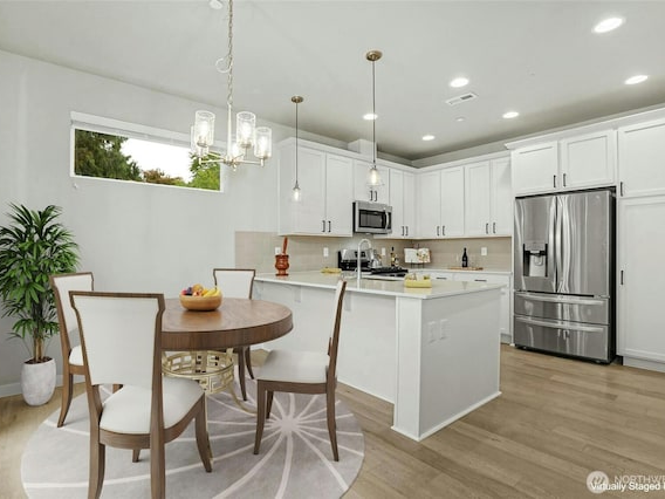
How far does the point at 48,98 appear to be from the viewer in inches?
120

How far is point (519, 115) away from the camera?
14.4ft

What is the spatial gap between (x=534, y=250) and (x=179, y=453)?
4.07m

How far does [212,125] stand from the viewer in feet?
7.63

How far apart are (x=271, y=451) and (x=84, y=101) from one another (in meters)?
3.28

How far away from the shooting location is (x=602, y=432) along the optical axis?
2.45 metres

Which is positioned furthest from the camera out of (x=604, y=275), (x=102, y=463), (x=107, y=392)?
(x=604, y=275)

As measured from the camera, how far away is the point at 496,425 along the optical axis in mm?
2517

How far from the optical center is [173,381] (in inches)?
70.2

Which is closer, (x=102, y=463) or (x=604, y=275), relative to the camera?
(x=102, y=463)

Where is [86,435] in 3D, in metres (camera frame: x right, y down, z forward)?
(-1.52, 1.15, 2.25)

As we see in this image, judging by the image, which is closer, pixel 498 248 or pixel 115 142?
pixel 115 142

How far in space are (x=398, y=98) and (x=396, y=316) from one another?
95.9 inches

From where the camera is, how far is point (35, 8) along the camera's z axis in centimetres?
240

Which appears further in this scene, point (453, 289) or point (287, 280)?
point (287, 280)

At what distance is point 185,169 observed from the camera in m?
3.90

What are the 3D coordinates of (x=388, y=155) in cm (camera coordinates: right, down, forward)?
(90, -154, 613)

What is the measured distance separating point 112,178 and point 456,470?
3577mm

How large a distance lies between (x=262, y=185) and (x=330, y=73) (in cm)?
162

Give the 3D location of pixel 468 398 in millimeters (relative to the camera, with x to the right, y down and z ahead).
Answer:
(991, 1088, 2752)

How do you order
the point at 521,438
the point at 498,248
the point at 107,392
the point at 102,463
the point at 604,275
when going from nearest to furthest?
1. the point at 102,463
2. the point at 521,438
3. the point at 107,392
4. the point at 604,275
5. the point at 498,248

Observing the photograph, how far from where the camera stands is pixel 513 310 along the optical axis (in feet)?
15.0

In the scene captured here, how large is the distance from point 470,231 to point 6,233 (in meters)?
5.13
